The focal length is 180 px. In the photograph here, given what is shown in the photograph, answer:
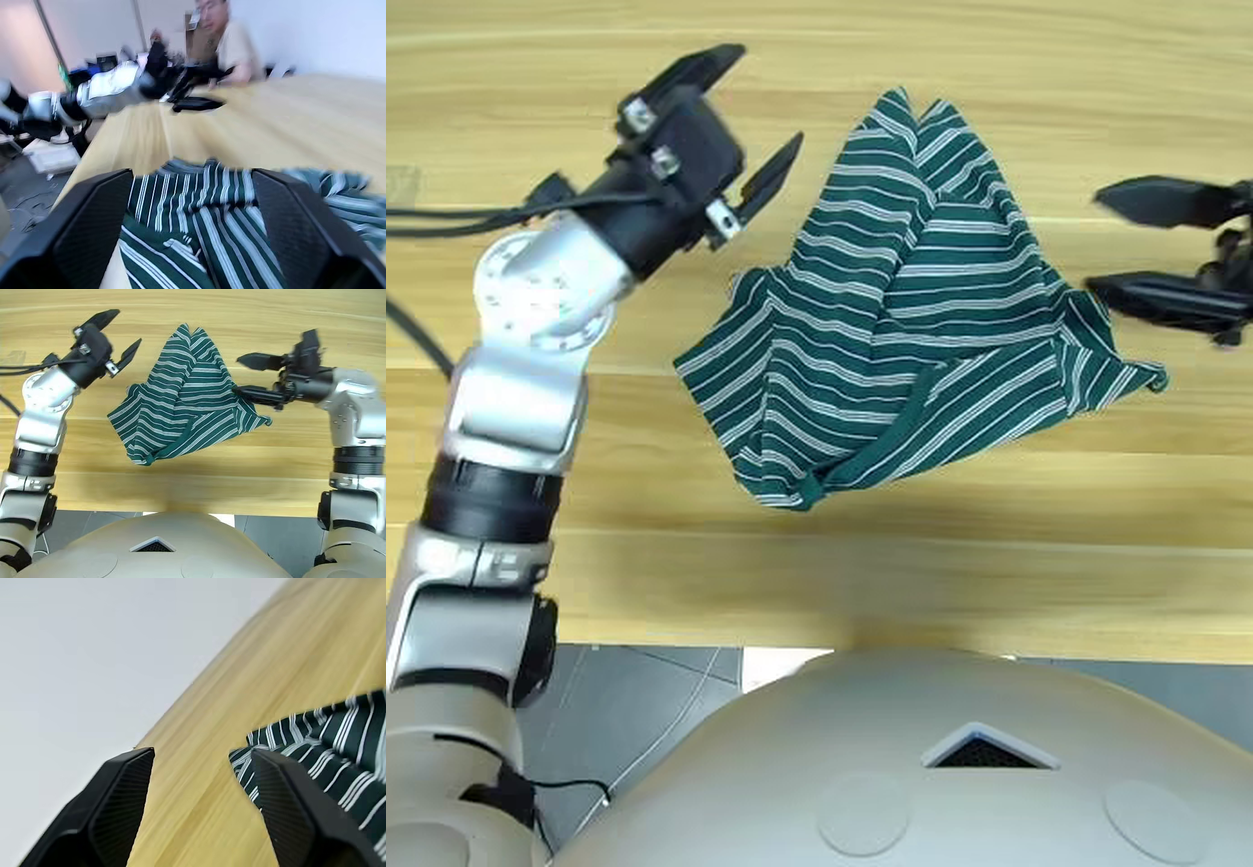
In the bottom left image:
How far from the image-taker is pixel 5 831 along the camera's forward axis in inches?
20.95

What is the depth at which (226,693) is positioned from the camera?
1.712 feet

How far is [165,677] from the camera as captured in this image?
69.7 centimetres

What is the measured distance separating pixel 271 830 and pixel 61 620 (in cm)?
70.0

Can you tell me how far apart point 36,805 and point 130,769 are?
2.324 ft

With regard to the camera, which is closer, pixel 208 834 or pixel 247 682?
pixel 208 834

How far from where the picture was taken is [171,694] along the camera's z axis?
720 mm

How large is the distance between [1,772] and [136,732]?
1.268 ft

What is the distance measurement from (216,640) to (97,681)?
0.492 metres

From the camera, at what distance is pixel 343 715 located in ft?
0.724

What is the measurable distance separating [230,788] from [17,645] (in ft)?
2.123

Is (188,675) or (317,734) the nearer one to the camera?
(317,734)

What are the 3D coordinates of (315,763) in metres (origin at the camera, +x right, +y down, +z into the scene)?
(0.133, 0.031, 0.203)

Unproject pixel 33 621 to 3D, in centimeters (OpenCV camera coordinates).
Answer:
(-43.6, -30.5, 48.2)

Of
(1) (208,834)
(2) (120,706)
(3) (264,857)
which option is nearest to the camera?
(3) (264,857)

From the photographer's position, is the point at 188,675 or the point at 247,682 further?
the point at 188,675

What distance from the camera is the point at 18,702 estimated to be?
500 mm

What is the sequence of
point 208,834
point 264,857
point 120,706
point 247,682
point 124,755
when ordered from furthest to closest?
point 120,706, point 247,682, point 208,834, point 264,857, point 124,755

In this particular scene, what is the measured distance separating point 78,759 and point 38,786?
131 mm

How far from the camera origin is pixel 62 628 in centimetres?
51.8

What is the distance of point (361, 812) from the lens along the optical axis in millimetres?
155

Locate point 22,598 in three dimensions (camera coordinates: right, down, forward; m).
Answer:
(-0.454, -0.356, 0.460)

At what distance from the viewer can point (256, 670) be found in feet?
1.638
